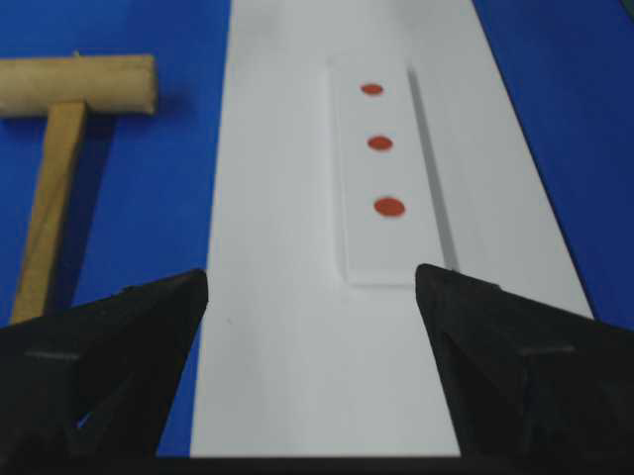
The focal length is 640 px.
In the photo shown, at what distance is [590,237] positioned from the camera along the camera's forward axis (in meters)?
0.394

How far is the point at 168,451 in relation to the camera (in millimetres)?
302

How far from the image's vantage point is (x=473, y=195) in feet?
1.339

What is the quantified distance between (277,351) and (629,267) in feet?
0.705

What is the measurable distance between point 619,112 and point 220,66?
30.1 centimetres

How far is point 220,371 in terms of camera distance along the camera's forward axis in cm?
32.9

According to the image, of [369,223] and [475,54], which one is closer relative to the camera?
[369,223]

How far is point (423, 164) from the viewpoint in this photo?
41.1 centimetres

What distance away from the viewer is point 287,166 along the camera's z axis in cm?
41.9

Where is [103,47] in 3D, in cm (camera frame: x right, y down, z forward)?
(-16.5, -15.7, 50.5)

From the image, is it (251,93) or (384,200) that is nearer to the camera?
(384,200)

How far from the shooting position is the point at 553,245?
1.262ft

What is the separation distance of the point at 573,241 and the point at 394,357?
142mm

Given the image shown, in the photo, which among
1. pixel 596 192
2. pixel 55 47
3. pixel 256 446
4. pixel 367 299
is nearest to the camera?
pixel 256 446

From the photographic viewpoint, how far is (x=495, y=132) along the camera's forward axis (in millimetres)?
449

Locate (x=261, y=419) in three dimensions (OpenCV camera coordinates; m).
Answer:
(-0.025, 0.084, 0.312)

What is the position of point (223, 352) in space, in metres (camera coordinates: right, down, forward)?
(-0.047, 0.055, 0.336)

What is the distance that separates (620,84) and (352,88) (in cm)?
21.4

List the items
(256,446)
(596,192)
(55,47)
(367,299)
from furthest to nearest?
(55,47) > (596,192) > (367,299) > (256,446)

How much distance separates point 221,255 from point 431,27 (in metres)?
0.286

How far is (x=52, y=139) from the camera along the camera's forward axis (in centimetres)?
41.6

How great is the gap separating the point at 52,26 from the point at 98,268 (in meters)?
0.262

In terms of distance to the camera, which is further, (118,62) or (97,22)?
(97,22)
